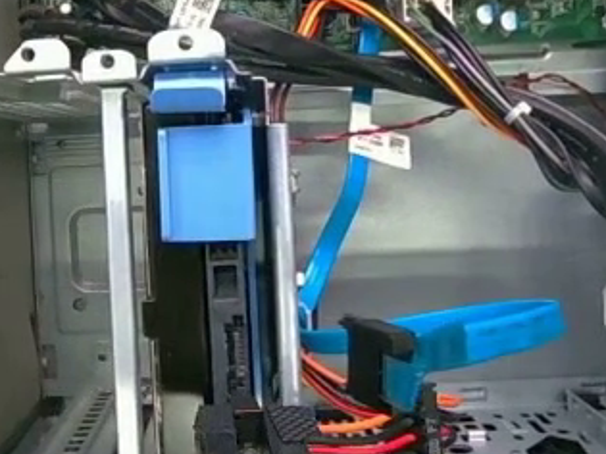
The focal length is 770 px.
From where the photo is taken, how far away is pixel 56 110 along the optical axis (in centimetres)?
25.0

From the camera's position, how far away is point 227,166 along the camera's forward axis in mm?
171

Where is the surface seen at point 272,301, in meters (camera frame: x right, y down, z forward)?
(-0.008, 0.017, 0.186)

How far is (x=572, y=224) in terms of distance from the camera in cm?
34.1

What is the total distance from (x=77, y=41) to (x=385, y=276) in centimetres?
16.2

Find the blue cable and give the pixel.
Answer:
[487,326]

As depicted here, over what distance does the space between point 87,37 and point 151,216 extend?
4.47 inches

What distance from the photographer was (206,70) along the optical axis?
0.169m

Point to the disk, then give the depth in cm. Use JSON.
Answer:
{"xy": [206, 183], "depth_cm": 17.1}

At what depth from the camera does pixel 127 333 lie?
17.5cm

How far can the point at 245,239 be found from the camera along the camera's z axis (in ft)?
0.574

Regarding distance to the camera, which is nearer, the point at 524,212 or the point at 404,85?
the point at 404,85

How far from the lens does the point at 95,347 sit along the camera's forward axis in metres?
0.326

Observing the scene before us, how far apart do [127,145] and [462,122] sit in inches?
7.72

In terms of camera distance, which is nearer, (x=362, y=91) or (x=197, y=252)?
(x=197, y=252)

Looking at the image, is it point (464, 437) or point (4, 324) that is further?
point (464, 437)

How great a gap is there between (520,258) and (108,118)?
0.724ft

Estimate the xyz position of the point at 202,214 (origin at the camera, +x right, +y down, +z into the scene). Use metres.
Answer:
(-0.023, -0.003, 0.171)

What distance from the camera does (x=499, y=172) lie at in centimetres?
33.7
